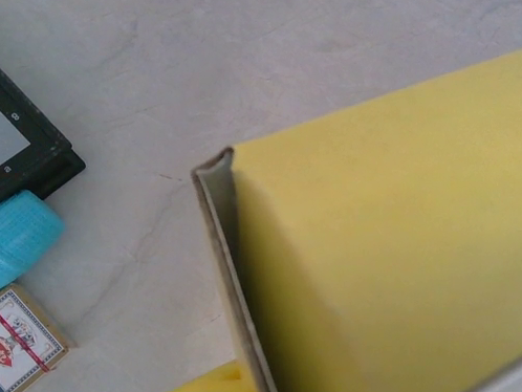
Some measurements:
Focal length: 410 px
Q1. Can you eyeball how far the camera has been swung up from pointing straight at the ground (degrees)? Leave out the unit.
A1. 19

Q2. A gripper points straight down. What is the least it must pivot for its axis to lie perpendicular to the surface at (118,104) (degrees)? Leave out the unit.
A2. 0

